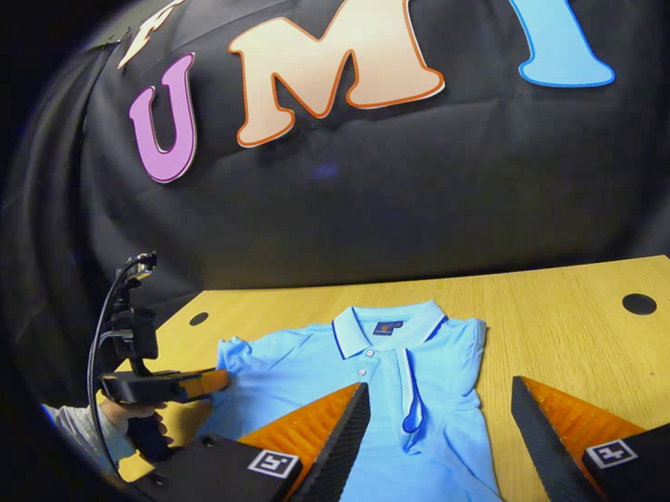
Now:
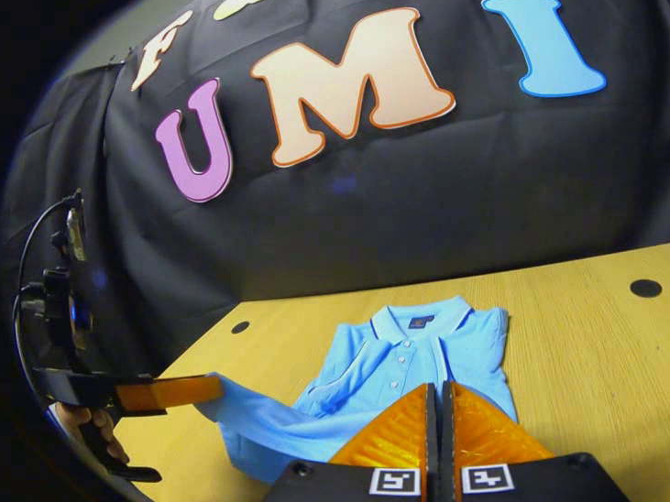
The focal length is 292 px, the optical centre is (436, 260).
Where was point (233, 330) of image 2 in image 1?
[191, 321]
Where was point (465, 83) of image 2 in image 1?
[458, 66]
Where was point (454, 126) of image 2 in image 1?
[440, 110]
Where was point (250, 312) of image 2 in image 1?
[210, 303]
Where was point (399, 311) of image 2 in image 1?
[364, 314]
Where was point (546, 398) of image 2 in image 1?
hidden
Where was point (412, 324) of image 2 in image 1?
[378, 330]
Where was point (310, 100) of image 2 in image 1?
[283, 75]
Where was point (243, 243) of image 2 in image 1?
[205, 229]
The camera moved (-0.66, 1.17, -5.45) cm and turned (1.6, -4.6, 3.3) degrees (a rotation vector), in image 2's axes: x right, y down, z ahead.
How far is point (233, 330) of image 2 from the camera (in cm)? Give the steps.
Same point in image 1: (191, 321)
Lens distortion: too large to triangulate
Depth by eye ≈ 55.2 cm
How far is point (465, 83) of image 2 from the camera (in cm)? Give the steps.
Same point in image 1: (458, 66)
Lens distortion: too large to triangulate
Depth by eye ≈ 39.4 cm
